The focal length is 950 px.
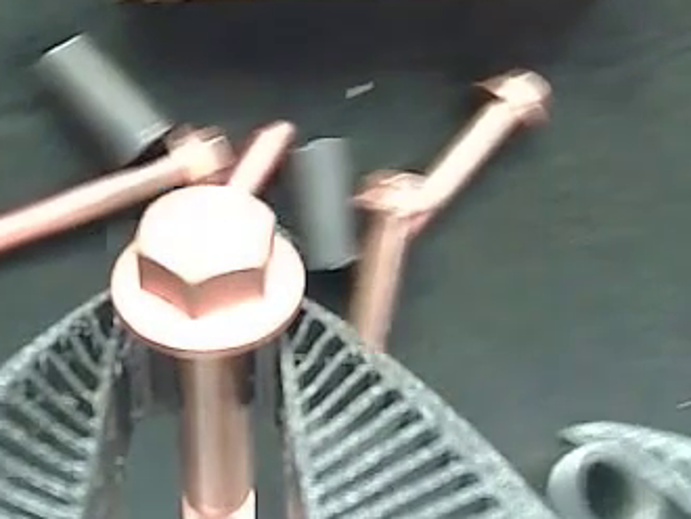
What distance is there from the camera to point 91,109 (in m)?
0.243

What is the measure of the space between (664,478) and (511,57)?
0.428 feet

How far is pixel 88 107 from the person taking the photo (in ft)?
0.798

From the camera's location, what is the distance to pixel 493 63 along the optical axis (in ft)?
0.944

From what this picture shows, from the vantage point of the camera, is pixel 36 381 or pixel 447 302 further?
pixel 447 302

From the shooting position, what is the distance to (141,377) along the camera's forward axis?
117 mm

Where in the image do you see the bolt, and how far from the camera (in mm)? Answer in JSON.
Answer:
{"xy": [210, 501], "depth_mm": 144}

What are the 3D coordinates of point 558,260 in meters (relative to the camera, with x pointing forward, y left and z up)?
(0.288, -0.063, 0.000)

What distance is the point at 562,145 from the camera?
29.1 centimetres

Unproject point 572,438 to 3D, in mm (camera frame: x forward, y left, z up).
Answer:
(283, -65, -51)

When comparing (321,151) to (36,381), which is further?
(321,151)

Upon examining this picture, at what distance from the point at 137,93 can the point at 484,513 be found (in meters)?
0.186

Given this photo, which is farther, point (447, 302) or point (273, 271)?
point (447, 302)

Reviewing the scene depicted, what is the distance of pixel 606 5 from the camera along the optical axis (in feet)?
0.982

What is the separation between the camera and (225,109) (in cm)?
26.5

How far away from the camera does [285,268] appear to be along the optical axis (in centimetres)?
11.9

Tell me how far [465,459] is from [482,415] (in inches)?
7.22

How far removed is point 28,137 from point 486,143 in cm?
12.8
